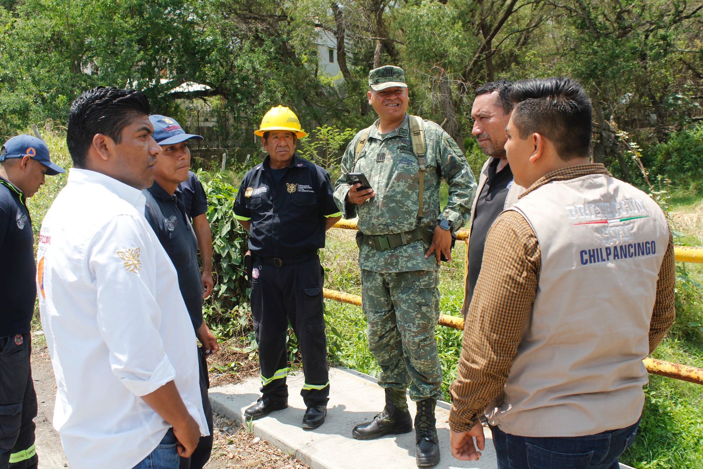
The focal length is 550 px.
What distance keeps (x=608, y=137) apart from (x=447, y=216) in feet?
43.6

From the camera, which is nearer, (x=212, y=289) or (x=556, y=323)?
(x=556, y=323)

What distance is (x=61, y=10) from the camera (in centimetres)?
2139

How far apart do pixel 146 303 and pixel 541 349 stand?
48.3 inches

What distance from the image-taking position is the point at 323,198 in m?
4.00

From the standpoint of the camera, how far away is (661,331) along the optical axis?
203 cm

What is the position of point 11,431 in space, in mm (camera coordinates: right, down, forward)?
(-1864, 1079, 3025)

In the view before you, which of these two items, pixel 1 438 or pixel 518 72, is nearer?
pixel 1 438

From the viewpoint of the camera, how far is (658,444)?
3.24 m

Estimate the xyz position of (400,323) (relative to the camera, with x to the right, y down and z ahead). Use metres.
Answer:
(0.31, 0.56, 3.46)

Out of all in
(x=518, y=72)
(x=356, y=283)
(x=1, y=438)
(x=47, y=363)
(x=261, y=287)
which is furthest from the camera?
(x=518, y=72)

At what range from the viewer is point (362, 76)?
24531mm

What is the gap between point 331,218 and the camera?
4.06m

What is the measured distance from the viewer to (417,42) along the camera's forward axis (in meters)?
17.5

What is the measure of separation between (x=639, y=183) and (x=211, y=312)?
557 inches

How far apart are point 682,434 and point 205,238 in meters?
3.43

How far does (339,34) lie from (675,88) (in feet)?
37.8

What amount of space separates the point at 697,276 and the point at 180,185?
19.6 feet

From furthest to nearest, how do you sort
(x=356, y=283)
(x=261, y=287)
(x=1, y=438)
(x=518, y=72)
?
(x=518, y=72), (x=356, y=283), (x=261, y=287), (x=1, y=438)

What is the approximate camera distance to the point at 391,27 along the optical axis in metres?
20.4

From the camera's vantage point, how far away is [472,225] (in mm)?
2992

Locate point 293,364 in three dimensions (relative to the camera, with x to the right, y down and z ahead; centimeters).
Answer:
(-50, 113, 482)

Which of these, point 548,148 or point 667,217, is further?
point 667,217
